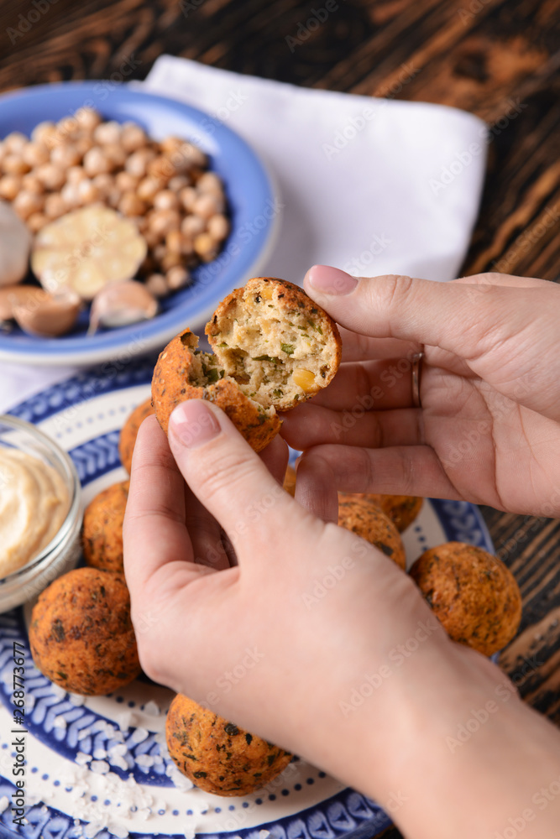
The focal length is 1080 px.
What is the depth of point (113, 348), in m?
0.44
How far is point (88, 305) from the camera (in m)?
0.49
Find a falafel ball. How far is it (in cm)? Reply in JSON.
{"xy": [85, 632], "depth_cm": 33.6}
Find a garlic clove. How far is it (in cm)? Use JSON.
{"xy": [49, 313], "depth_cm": 45.7}
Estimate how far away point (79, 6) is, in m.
0.61
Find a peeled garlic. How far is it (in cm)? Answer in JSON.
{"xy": [87, 251], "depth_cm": 49.4}
